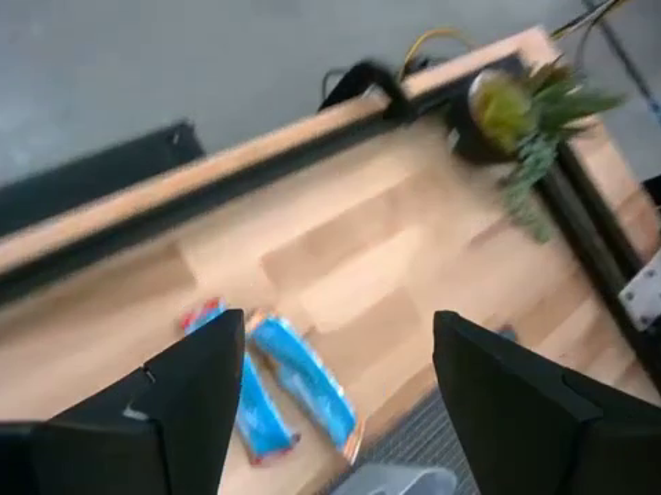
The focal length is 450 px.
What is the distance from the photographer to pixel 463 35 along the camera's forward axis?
184.5 cm

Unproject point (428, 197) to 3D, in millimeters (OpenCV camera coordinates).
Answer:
(100, -51, 467)

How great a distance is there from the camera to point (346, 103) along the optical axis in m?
0.450

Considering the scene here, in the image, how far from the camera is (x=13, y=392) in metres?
0.277

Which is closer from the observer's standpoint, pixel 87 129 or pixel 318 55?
pixel 87 129

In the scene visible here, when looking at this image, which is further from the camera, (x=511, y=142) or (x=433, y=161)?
(x=433, y=161)

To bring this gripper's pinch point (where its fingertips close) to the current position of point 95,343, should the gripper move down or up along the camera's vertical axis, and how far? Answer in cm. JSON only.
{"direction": "down", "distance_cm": 4.8}

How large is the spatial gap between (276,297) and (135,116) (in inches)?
42.03

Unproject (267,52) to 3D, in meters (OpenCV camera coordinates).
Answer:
(-0.208, -0.639, 1.453)

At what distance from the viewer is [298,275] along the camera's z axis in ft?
1.261

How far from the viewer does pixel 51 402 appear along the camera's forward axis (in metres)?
0.285

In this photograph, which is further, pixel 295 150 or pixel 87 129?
pixel 87 129

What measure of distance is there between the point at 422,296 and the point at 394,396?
0.098 m

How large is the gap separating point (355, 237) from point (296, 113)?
110.8 cm

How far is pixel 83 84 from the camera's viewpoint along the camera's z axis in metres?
1.182

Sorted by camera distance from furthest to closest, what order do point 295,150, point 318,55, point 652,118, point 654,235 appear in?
point 652,118 → point 318,55 → point 654,235 → point 295,150

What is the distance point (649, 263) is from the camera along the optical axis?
21.89 inches

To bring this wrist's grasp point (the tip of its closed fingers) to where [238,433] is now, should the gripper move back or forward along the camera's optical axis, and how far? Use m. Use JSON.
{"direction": "forward", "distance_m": 0.221}

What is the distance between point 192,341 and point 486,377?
0.180 feet

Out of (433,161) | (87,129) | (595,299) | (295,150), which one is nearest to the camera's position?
(295,150)

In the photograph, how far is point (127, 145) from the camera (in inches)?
27.30

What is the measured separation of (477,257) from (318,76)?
1.208 metres

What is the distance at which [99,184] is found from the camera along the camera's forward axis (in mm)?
657

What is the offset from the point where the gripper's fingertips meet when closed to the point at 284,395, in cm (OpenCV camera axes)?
(-3.9, 9.8, 24.3)

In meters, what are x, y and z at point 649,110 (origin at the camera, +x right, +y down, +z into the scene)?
(1.560, -0.673, 2.295)

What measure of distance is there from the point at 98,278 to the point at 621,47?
280.2 cm

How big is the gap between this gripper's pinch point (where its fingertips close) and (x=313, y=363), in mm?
243
